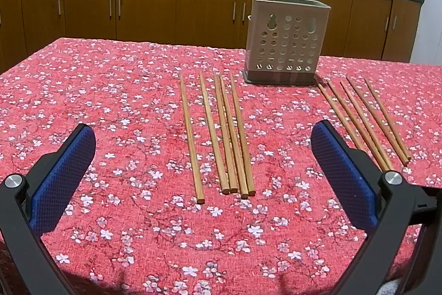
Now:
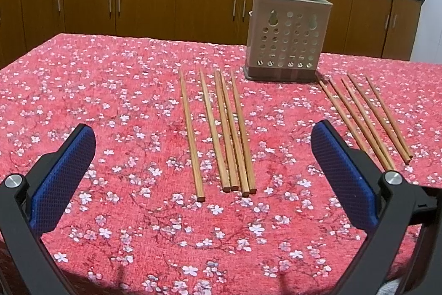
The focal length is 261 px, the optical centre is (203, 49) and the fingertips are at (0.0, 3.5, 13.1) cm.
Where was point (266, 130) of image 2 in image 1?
[265, 133]
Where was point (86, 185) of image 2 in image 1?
[87, 187]
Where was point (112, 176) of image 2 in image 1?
[113, 179]
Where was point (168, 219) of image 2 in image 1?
[168, 221]
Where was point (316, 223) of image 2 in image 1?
[315, 225]
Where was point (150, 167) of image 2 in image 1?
[150, 170]
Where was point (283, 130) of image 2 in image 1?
[282, 133]
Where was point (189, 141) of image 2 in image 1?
[189, 144]
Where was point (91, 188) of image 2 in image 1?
[92, 190]
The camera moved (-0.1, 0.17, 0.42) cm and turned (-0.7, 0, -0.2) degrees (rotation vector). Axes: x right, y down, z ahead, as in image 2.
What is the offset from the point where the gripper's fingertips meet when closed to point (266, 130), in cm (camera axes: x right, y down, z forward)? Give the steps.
Match in image 1: (265, 133)
Lens distortion: small
With the camera's turn undone = (265, 133) rotated by (0.7, 0, 0.2) degrees = (264, 130)
Parallax in x = 264 − 266 = -2 px, too small to triangulate
Depth by eye ≈ 30.3 cm
Right of the camera ≈ 7.8 cm
Down from the camera ≈ 10.0 cm
Offset = (right, down, depth) − fingertips = (7.8, 10.0, 30.3) − (0.0, 3.5, 13.1) = (7.8, 6.5, 17.2) cm
Between the fingers? no
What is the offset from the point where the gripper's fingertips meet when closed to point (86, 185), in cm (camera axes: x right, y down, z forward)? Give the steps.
Match in image 1: (87, 187)
Lens distortion: too large to triangulate
Depth by eye ≈ 19.8 cm
Right of the camera ≈ -10.7 cm
Down from the camera ≈ 12.4 cm
Offset = (right, down, depth) − fingertips = (-10.7, 12.4, 19.8) − (0.0, 3.5, 13.1) = (-10.7, 8.9, 6.7) cm
Between the fingers? no
